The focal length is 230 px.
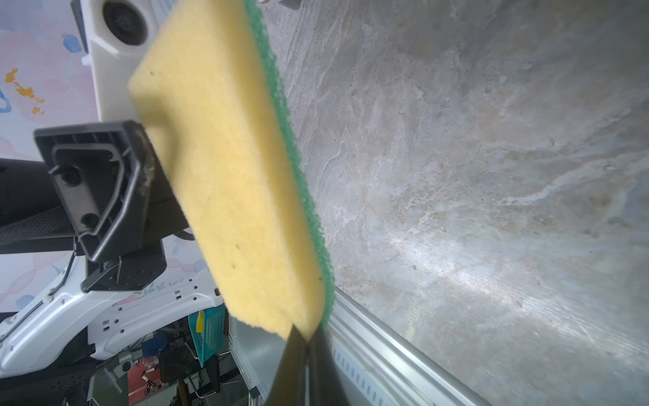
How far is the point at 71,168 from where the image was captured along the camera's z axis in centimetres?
11.0

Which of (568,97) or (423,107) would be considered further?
(423,107)

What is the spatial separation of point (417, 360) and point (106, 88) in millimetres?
395

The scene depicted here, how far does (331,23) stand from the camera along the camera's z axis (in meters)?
0.345

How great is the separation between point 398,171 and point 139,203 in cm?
26.8

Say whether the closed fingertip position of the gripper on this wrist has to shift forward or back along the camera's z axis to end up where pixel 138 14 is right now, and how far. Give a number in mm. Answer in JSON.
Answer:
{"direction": "forward", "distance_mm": 45}

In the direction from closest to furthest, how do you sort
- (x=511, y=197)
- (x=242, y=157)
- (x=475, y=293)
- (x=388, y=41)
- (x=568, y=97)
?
(x=242, y=157) < (x=568, y=97) < (x=511, y=197) < (x=475, y=293) < (x=388, y=41)

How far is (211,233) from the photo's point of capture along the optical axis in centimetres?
10.5

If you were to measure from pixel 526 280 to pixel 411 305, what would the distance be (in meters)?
0.123

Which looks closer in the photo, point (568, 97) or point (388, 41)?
point (568, 97)

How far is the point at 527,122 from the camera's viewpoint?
0.192m

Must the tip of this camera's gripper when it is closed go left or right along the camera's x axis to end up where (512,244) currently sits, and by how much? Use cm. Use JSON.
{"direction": "right", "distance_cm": 18.8}

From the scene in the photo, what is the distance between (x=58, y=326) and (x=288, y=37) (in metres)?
0.525

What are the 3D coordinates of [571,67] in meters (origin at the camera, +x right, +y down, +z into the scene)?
(0.198, -0.095, 0.171)

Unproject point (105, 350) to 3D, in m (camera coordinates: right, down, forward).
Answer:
(-0.311, 0.213, 0.350)

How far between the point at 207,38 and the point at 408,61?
0.273 m

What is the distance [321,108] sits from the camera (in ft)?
1.250

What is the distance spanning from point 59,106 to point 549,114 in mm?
765

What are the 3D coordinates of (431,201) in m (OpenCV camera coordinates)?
(0.141, -0.001, 0.259)

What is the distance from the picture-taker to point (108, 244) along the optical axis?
0.365ft

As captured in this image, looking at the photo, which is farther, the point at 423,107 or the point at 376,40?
the point at 376,40

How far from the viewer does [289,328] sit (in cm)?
8.8

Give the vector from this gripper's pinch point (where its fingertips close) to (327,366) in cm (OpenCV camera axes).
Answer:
(0.7, -0.6, -2.8)

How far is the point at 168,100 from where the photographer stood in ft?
0.286

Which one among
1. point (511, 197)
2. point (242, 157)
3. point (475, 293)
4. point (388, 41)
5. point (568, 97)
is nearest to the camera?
point (242, 157)

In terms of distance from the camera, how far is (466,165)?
0.751ft

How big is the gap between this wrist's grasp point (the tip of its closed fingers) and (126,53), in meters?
0.174
